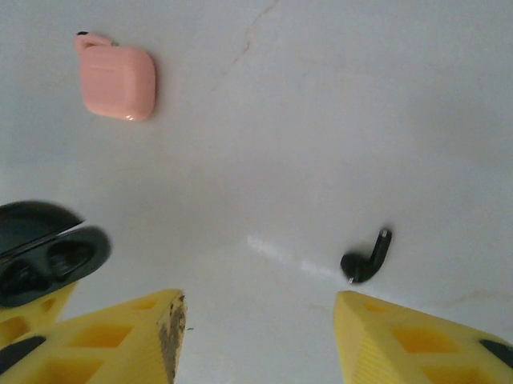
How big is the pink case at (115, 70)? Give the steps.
Actual size ≈ 4.5 cm
Endpoints: (115, 44), (115, 118)
Apparent size = 118 - 44 = 74 px
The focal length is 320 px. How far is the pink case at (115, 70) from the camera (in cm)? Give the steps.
Depth = focal length * actual size / apparent size = 320 * 4.5 / 74 = 19.5 cm
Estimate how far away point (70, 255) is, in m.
0.129
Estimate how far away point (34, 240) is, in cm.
11.7
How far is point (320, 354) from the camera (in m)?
0.187
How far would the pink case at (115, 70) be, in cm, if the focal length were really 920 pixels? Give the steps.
Depth = focal length * actual size / apparent size = 920 * 4.5 / 74 = 55.9 cm
